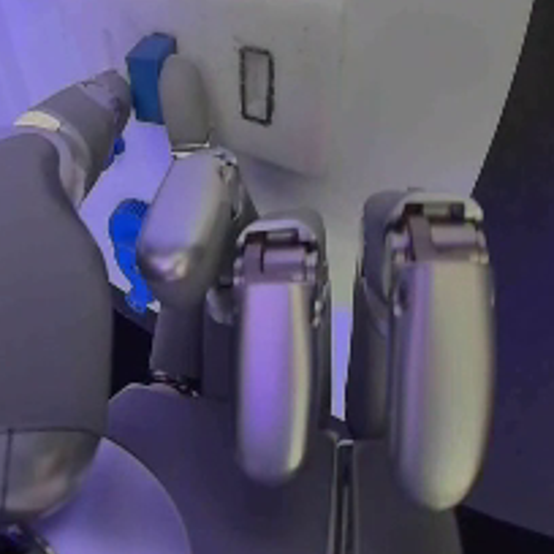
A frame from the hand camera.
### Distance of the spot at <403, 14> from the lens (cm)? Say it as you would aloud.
Ten centimetres.

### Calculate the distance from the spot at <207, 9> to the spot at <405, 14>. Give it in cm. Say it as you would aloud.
Six centimetres.

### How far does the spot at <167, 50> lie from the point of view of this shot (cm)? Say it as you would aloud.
Eleven centimetres.

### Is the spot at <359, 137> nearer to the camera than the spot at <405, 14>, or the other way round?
The spot at <405, 14>.

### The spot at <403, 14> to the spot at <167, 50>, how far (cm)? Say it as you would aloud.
Eight centimetres.

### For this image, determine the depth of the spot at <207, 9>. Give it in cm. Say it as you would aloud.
Eleven centimetres.

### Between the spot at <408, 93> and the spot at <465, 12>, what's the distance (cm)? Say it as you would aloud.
Three centimetres.

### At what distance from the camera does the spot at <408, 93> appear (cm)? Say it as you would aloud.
Eleven centimetres.

